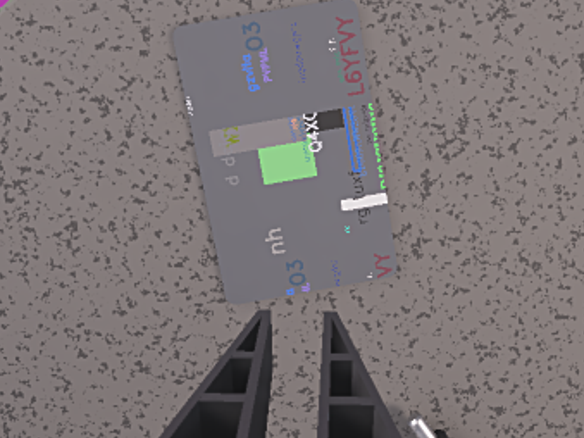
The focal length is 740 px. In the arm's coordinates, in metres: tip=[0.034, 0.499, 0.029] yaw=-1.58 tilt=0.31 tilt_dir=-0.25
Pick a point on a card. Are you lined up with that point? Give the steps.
Card: at (288, 149)
Going straight down, the gripper lands at: (294, 250)
Gap right in the picture ≈ -0.002 m
Gap up in the picture ≈ 0.032 m
Picture right, in the arm's axes = (cos(yaw), sin(yaw)) = (cos(-1.58), sin(-1.58)) = (-0.009, -1.000)
Picture up, in the arm's axes = (-sin(yaw), cos(yaw)) = (1.000, -0.009)
Move = gap right * picture right + gap up * picture up = -0.002 * (-0.009, -1.000) + 0.032 * (1.000, -0.009) = (0.032, 0.002) m
Target = tip + move = (0.034, 0.499) + (0.032, 0.002) = (0.066, 0.501) m
Length of the move = sqrt(0.032^2 + 0.002^2) = 0.032 m
Lined up (within 0.02 m)? 0.032 >= 0.02, so no
